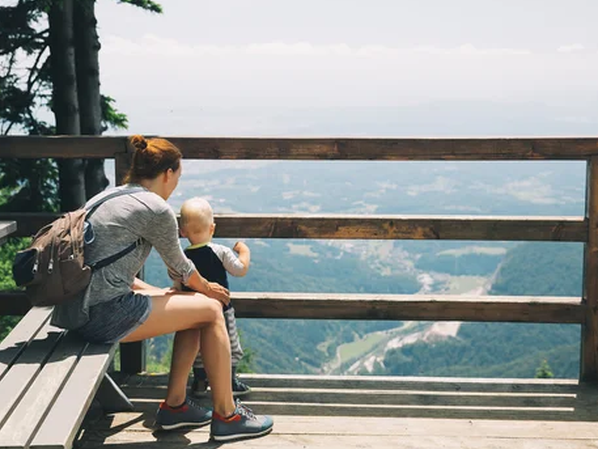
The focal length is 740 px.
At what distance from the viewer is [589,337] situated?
448 centimetres

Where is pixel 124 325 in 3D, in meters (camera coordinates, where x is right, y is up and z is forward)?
(-0.78, -0.45, 3.31)

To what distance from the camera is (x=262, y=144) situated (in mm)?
4441

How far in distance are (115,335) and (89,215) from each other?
1.81ft

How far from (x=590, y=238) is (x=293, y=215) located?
177 cm

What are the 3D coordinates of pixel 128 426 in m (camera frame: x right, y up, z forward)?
(-0.88, -1.05, 3.83)

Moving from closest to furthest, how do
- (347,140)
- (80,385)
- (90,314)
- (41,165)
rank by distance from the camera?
(80,385)
(90,314)
(347,140)
(41,165)

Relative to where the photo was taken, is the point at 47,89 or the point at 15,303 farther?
the point at 47,89

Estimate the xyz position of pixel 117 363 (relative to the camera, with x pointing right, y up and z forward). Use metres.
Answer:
(-10.30, -7.85, 41.69)

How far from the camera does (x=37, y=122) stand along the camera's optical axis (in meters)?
11.9

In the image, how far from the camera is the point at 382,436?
370 centimetres

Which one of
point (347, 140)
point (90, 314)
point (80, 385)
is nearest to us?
point (80, 385)

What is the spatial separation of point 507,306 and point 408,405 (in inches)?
34.7

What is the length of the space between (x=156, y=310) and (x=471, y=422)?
69.3 inches

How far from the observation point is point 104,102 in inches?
522

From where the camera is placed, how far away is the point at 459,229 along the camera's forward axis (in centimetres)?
443

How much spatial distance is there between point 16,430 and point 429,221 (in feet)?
8.87

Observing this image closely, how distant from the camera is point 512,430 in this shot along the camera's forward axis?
12.5 ft

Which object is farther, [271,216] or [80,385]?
[271,216]

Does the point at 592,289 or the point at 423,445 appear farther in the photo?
the point at 592,289

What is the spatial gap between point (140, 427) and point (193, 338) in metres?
0.56

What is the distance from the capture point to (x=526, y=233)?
4.43 meters

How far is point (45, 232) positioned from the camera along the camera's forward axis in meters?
3.33
